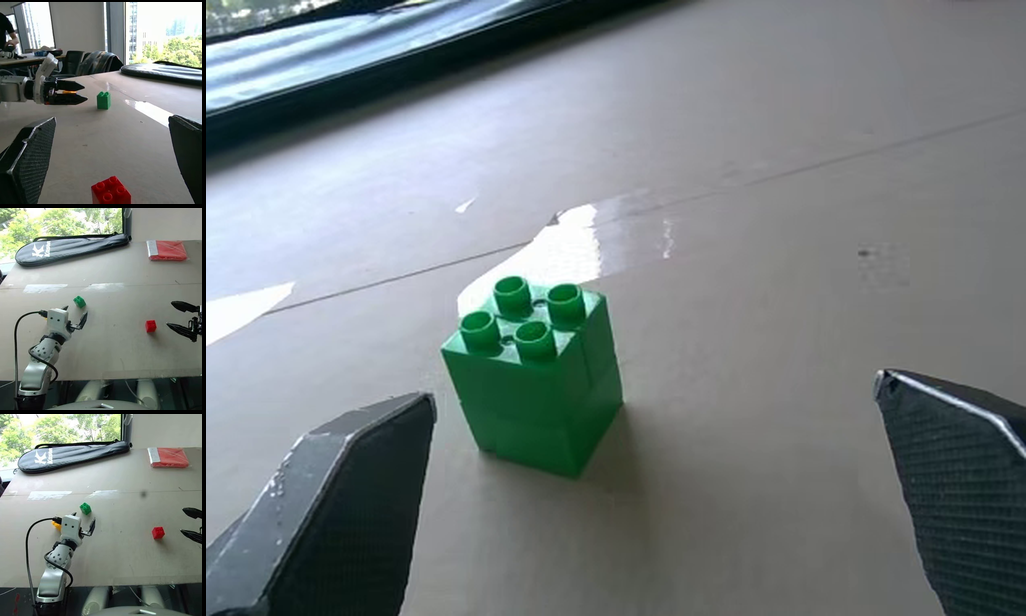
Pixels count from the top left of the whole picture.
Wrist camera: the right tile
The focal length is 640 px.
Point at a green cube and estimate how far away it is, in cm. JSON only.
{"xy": [534, 374], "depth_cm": 14.5}
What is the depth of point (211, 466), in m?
0.196
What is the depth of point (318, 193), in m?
0.346
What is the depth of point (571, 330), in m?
0.149
